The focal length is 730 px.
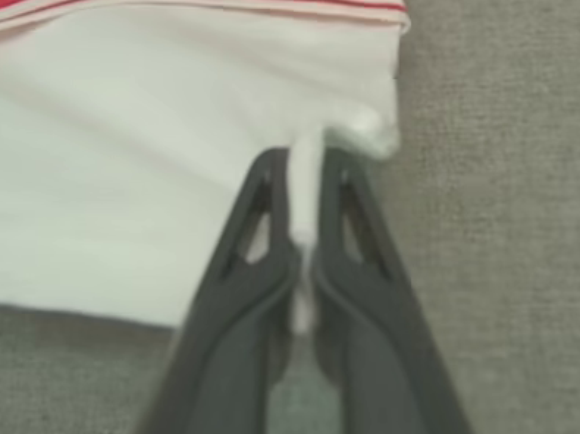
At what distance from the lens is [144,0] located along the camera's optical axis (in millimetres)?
180

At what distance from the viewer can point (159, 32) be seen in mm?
171

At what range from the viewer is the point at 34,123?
0.532ft

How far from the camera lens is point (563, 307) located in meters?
0.169

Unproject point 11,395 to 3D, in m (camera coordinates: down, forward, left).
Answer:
(0.043, 0.186, 0.069)

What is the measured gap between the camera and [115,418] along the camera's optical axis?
0.179 m

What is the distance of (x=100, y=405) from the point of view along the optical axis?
181 millimetres

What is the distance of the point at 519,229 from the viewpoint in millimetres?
177

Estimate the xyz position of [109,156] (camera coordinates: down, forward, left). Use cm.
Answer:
(-1.4, 15.7, 3.9)

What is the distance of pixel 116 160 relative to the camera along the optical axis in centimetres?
15.7

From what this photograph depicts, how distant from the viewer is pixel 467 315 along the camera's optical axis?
172mm

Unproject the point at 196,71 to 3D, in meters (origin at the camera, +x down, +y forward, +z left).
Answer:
(-0.034, 0.163, 0.022)

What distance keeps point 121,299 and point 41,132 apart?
0.143 ft

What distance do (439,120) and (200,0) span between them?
7.1 centimetres
